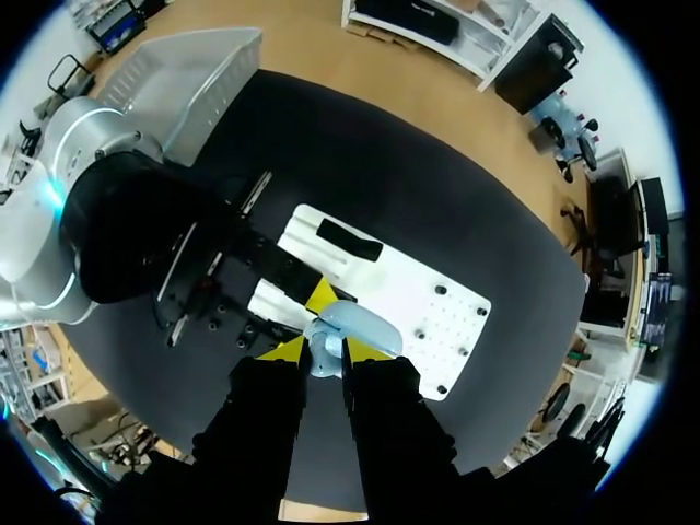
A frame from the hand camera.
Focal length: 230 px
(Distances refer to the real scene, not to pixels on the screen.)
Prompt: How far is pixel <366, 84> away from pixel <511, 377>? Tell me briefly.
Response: 145.0 cm

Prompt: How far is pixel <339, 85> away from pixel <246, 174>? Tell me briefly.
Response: 118.2 cm

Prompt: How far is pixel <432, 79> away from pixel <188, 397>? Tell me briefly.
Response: 184.2 cm

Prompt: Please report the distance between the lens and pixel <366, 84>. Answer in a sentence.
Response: It's about 107.0 cm away.

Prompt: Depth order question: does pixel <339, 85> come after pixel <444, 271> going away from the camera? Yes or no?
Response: yes

